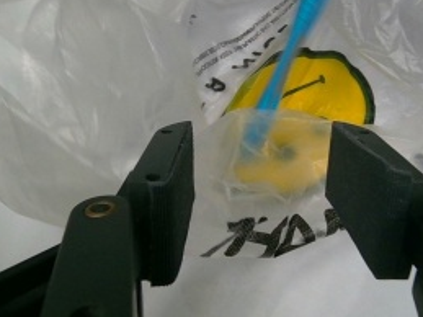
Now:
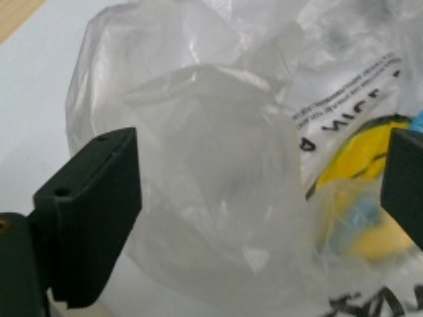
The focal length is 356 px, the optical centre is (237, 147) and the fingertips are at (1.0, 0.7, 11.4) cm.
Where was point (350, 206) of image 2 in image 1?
[258, 134]
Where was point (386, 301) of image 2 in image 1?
[297, 228]
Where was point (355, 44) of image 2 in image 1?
out of view
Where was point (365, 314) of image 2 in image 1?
[275, 242]
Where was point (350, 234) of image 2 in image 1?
[258, 162]
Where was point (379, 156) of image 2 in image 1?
[289, 92]
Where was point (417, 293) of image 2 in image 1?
[327, 217]
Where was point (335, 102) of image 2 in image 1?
[245, 40]
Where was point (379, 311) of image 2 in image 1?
[290, 238]
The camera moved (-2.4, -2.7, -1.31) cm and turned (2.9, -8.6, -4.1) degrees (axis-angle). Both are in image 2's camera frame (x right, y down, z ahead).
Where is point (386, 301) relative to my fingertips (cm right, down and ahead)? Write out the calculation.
Match in image 1: (297, 228)
Lens distortion: small
Corrected for the turn = (297, 228) rotated by (-2.9, 8.6, 4.1) degrees = (348, 257)
Disparity in y = 257 - 301 = -44 px
Pixels from centre = 257 - 147 = 110 px
Depth = (focal length × move down - pixels from centre × move ahead) / disparity = (356 × (-2.7) - 110 × (-1.31)) / (-44) = (-961.2 - (-144.1)) / (-44) = -817.1 / (-44) = 18.6 cm
Right of the camera = (x - centre x) × depth / focal length = (386 - 237) × 18.6 / 356 = 7.8 cm
Down from the camera = (y - centre y) × depth / focal length = (301 - 147) × 18.6 / 356 = 8.0 cm
From the fingertips = (right, down, depth) - fingertips = (7.8, 8.0, 18.6) - (1.0, 0.7, 11.4) = (6.8, 7.3, 7.2) cm
Between the fingers? no
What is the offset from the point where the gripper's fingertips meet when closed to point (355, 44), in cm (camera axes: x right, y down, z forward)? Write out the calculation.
Match in image 1: out of view, so can't triangulate
Depth by eye ≈ 27.1 cm
Right of the camera = (x - centre x) × depth / focal length = (355 - 237) × 27.1 / 356 = 9.0 cm
Down from the camera = (y - centre y) × depth / focal length = (44 - 147) × 27.1 / 356 = -7.8 cm
From the fingertips = (right, down, depth) - fingertips = (9.0, -7.8, 27.1) - (1.0, 0.7, 11.4) = (8.0, -8.5, 15.7) cm
Between the fingers? no
